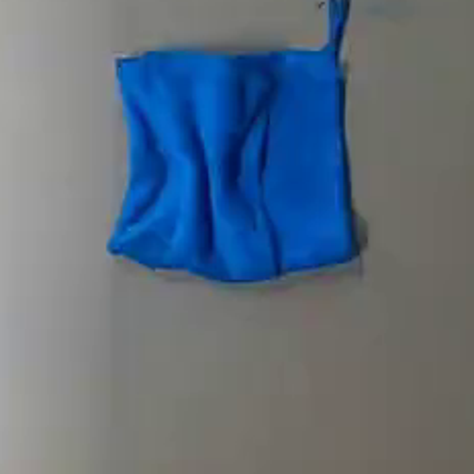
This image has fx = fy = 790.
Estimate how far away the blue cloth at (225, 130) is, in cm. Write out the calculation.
True span ≈ 14.0 cm
Endpoints: (130, 133), (342, 127)
Span in pixels = √((342 - 130)² + (133 - 127)²) = 212 px
Depth = focal length × true span / span in pixels = 790 × 14.0 / 212 = 52.2 cm
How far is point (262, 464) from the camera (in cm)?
57.8
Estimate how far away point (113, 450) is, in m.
0.581
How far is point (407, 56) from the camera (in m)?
0.515
